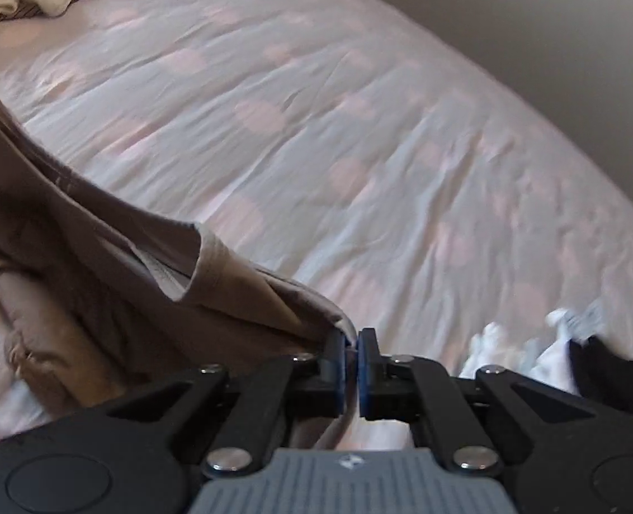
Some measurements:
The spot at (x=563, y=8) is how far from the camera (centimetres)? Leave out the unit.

137.0

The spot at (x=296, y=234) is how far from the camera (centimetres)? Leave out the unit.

43.0

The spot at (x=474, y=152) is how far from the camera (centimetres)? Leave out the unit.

69.5

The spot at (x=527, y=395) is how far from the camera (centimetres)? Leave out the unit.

7.5

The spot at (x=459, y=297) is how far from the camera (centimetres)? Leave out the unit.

46.8

